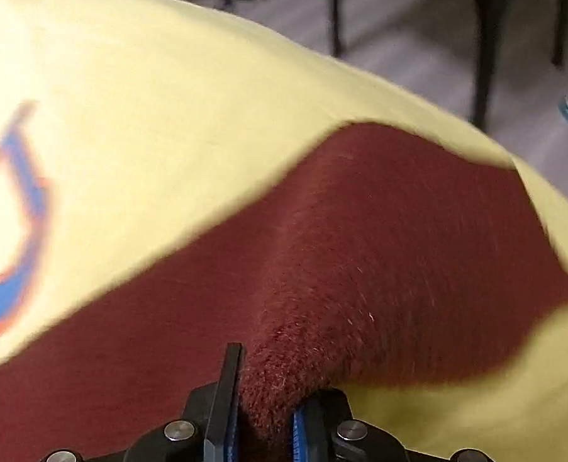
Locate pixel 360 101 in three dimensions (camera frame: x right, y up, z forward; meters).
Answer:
(0.052, 0.089, 0.252)

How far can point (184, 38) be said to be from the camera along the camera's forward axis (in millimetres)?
323

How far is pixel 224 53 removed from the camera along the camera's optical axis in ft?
0.968

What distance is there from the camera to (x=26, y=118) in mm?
336

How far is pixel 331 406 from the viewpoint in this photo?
0.086 m

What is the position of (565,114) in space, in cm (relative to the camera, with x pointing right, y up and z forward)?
(72.1, 30.8, 76.8)

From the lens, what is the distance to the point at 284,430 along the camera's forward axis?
0.087 m

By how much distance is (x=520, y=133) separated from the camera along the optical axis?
77.8cm

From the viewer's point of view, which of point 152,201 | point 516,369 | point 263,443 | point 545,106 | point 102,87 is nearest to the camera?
point 263,443

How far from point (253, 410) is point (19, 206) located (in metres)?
0.287

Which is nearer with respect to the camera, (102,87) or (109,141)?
(109,141)

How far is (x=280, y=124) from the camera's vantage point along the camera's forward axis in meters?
0.243

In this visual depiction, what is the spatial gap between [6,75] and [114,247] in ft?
1.409

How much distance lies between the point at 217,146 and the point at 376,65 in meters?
0.860

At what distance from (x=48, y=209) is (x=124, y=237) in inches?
3.45

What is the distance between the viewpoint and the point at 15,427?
0.159 meters

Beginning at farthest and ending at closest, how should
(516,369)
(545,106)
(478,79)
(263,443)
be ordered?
1. (545,106)
2. (478,79)
3. (516,369)
4. (263,443)

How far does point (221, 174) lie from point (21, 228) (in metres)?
0.174

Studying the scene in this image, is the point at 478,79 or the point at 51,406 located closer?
the point at 51,406

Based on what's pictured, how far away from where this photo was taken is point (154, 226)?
225 mm

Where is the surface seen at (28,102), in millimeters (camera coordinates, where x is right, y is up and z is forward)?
(-287, 151, 353)

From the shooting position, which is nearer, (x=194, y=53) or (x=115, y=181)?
(x=115, y=181)

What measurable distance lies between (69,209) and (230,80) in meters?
0.152
